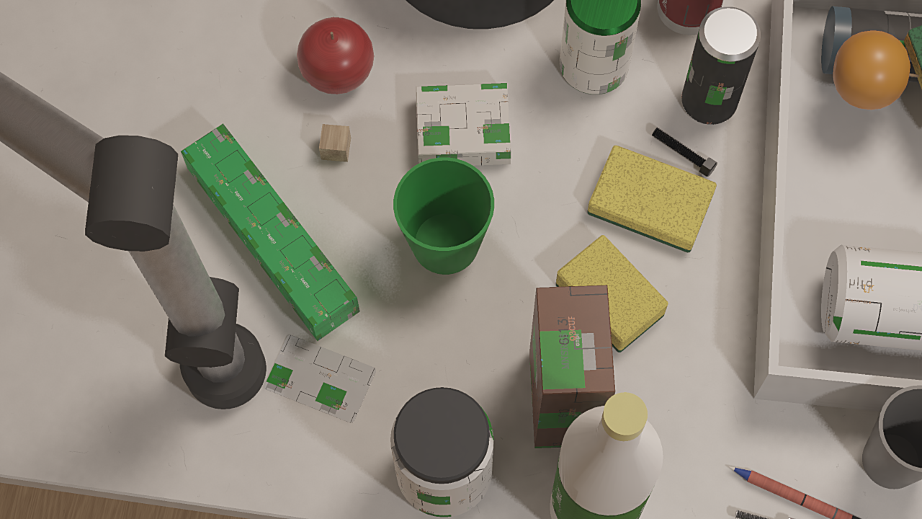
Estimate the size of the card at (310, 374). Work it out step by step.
Actual span ≈ 8.5 cm
Endpoints: (276, 361), (364, 396)
Apparent span = √((364 - 276)² + (396 - 361)²) = 95 px
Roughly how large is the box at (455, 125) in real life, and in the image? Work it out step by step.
Actual span ≈ 8.4 cm
Endpoints: (417, 127), (509, 123)
Apparent span = √((509 - 417)² + (127 - 123)²) = 92 px
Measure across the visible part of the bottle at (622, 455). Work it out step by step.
Actual span ≈ 7.6 cm
Endpoints: (559, 455), (662, 455)
Apparent span = 662 - 559 = 103 px
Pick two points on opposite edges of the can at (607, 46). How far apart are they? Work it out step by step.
Actual span ≈ 6.3 cm
Endpoints: (562, 41), (632, 49)
Apparent span = √((632 - 562)² + (49 - 41)²) = 70 px
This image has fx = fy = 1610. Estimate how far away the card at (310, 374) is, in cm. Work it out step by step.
Distance from the camera = focal length · actual span / apparent span = 1610 · 8.5 / 95 = 144.1 cm
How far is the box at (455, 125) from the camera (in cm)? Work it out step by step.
Distance from the camera = focal length · actual span / apparent span = 1610 · 8.4 / 92 = 147.0 cm
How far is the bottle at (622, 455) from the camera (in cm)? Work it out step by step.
Distance from the camera = focal length · actual span / apparent span = 1610 · 7.6 / 103 = 118.8 cm
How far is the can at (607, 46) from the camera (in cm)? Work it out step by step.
Distance from the camera = focal length · actual span / apparent span = 1610 · 6.3 / 70 = 144.9 cm
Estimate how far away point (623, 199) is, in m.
1.446
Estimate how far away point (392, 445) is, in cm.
127.8
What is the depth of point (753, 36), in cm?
138.0
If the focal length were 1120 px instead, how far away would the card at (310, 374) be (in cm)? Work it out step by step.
Distance from the camera = focal length · actual span / apparent span = 1120 · 8.5 / 95 = 100.2 cm
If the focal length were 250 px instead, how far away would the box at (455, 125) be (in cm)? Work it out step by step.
Distance from the camera = focal length · actual span / apparent span = 250 · 8.4 / 92 = 22.8 cm
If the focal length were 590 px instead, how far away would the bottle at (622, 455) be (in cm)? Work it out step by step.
Distance from the camera = focal length · actual span / apparent span = 590 · 7.6 / 103 = 43.5 cm
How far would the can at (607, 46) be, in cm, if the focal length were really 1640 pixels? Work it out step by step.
Distance from the camera = focal length · actual span / apparent span = 1640 · 6.3 / 70 = 147.6 cm
